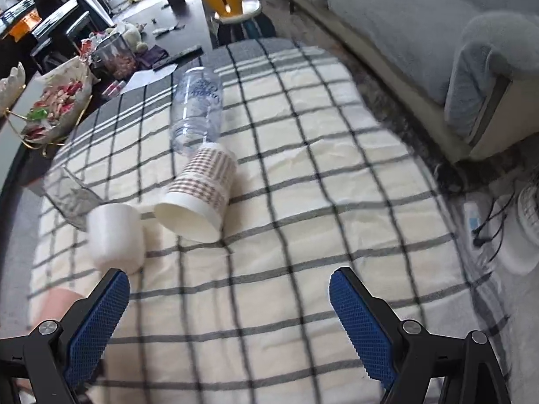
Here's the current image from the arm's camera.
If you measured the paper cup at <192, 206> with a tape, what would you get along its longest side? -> ~106 mm.
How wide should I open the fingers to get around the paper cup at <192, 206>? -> ~59 mm.
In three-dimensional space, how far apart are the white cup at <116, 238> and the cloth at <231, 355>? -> ~167 mm.
